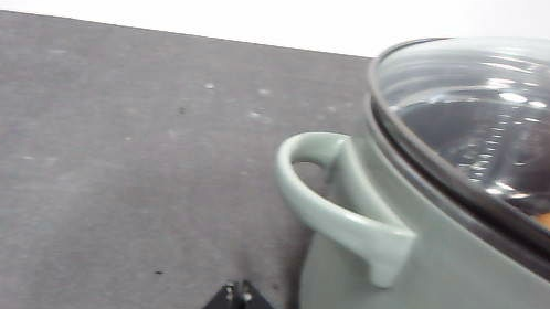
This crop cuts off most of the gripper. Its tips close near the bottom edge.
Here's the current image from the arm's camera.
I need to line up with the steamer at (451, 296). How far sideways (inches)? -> Right: 2.8 in
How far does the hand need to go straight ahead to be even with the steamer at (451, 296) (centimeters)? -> About 2.8 cm
